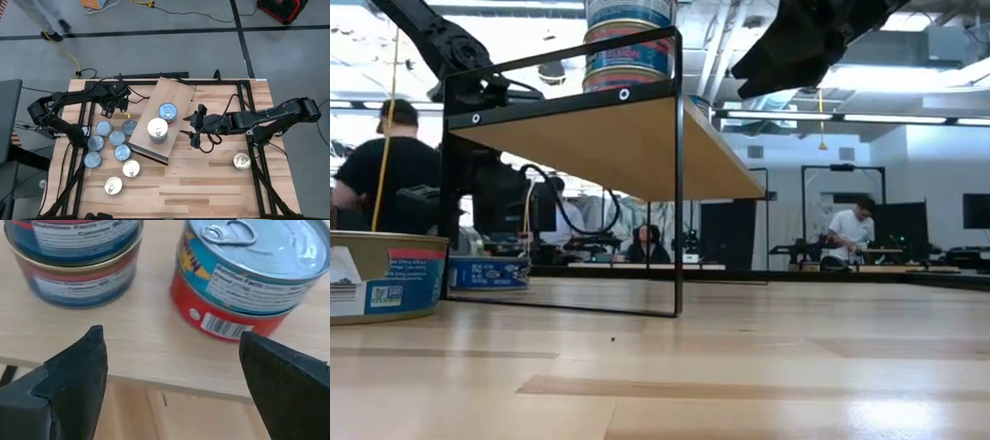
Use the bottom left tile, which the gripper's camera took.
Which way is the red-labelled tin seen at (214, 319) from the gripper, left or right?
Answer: Right.
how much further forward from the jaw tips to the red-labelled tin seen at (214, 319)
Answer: About 4.9 cm.
